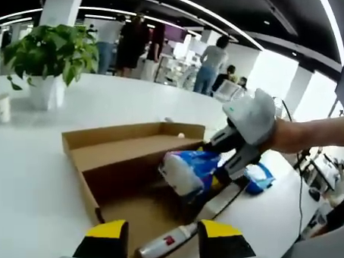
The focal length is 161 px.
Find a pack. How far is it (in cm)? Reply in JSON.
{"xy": [189, 171], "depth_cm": 25.2}
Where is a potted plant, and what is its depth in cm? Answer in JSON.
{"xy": [47, 54], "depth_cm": 29.5}
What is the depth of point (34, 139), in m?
0.32
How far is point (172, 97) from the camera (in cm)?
91.1
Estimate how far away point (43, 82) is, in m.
0.36
